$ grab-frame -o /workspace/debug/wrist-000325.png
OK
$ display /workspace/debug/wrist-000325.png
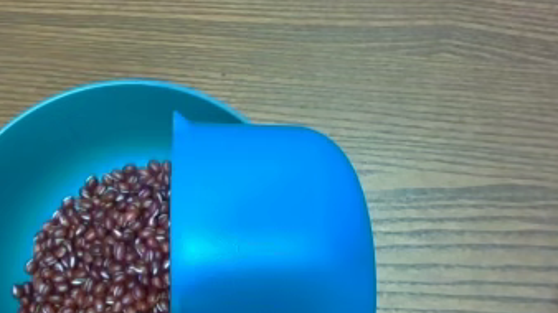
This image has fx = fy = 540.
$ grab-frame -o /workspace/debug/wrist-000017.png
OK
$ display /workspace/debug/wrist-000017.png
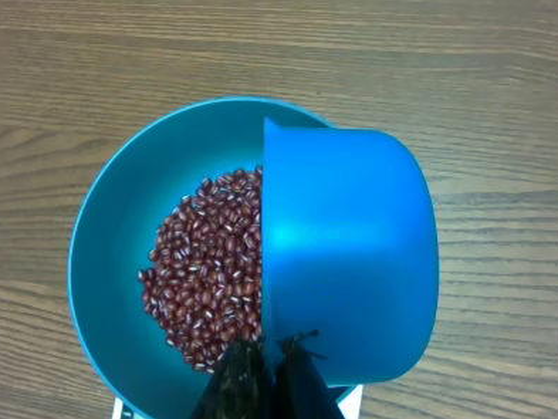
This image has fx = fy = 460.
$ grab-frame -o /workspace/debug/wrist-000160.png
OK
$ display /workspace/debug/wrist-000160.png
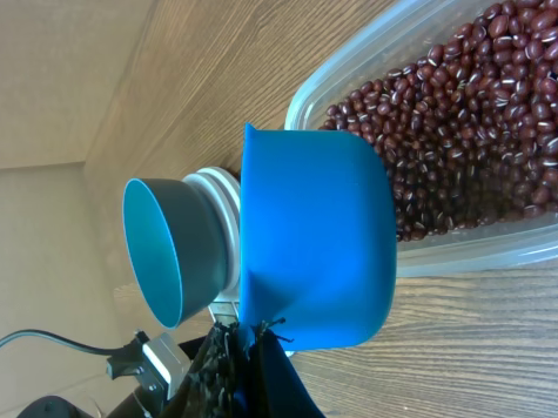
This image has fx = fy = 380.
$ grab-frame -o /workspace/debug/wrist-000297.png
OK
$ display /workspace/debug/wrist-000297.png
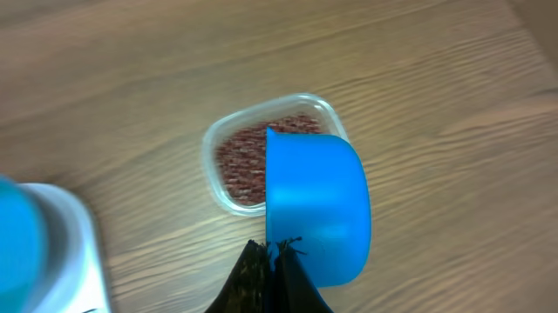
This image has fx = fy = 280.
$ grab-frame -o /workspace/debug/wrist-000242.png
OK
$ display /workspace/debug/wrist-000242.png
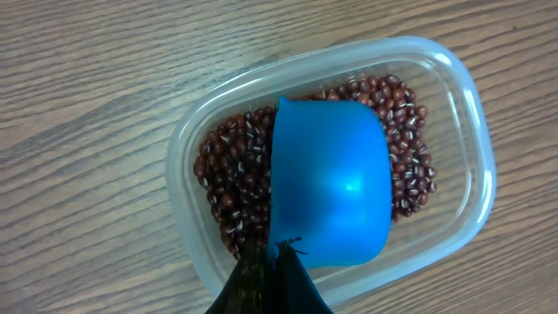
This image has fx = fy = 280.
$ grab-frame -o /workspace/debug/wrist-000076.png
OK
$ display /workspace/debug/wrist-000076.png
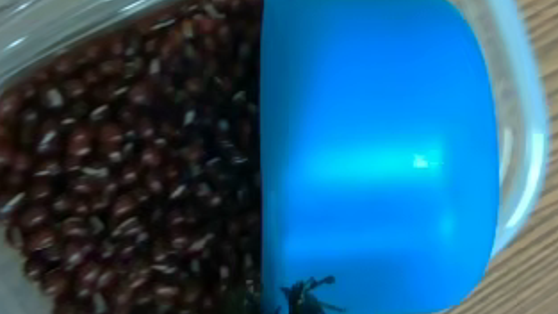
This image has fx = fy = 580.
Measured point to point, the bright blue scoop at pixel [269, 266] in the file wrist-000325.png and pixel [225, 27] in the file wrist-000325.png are 29.4 centimetres apart.
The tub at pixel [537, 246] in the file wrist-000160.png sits 14.0 centimetres from the camera.
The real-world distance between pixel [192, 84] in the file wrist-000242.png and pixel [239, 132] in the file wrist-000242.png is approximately 6.4 centimetres.
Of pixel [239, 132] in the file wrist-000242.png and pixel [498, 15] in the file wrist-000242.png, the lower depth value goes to pixel [239, 132] in the file wrist-000242.png.
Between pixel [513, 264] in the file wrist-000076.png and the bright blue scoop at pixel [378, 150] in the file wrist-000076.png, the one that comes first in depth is the bright blue scoop at pixel [378, 150] in the file wrist-000076.png.
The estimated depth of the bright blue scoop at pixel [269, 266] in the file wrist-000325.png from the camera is 8.8 centimetres.
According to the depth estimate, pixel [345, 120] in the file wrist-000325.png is 34.5 centimetres from the camera.
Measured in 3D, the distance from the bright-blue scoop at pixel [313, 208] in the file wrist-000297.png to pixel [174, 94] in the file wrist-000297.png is 34.1 centimetres.
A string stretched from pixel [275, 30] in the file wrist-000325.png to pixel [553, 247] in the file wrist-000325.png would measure 21.0 centimetres.
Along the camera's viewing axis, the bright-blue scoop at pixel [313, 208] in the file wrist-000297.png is 11.3 centimetres out.
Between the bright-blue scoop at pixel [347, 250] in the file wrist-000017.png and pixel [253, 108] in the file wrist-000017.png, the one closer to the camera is the bright-blue scoop at pixel [347, 250] in the file wrist-000017.png.
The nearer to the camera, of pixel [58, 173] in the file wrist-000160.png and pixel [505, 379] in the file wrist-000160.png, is pixel [505, 379] in the file wrist-000160.png.
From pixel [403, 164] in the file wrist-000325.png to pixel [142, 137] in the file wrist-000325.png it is 15.9 centimetres.
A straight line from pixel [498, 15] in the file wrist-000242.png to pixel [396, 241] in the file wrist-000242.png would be 19.6 centimetres long.
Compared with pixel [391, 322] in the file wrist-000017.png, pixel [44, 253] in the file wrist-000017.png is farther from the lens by 24.1 centimetres.
